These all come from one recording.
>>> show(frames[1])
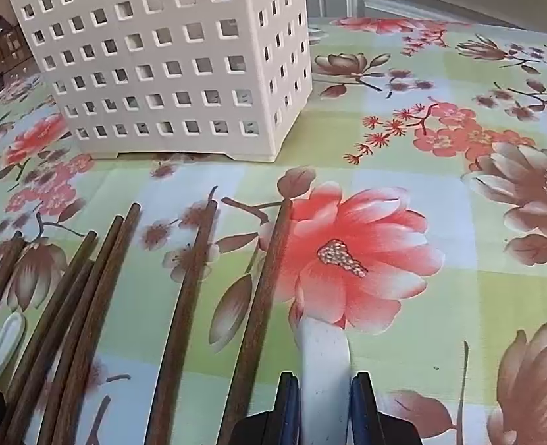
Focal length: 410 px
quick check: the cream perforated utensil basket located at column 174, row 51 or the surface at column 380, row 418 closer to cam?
The surface at column 380, row 418.
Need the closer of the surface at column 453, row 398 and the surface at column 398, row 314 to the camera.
The surface at column 453, row 398.
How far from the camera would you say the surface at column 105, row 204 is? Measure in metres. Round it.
0.22m.
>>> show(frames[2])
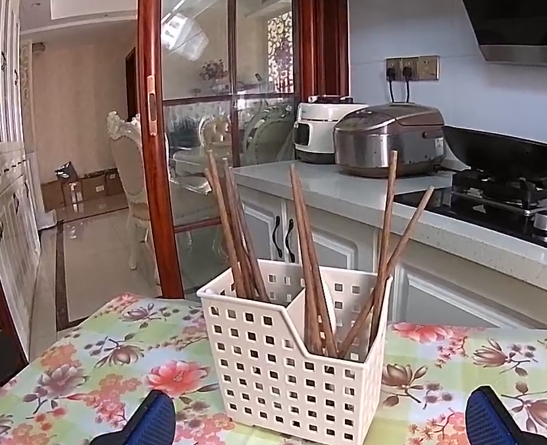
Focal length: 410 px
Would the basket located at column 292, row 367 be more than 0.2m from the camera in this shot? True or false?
True.
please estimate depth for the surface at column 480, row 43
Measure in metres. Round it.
0.98m.
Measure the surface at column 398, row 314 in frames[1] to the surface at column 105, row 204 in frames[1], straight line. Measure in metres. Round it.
0.17m.
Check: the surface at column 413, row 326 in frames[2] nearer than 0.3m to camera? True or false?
False.
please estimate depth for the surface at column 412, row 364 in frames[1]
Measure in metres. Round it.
0.13m.
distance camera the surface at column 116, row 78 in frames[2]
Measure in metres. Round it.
5.47m.
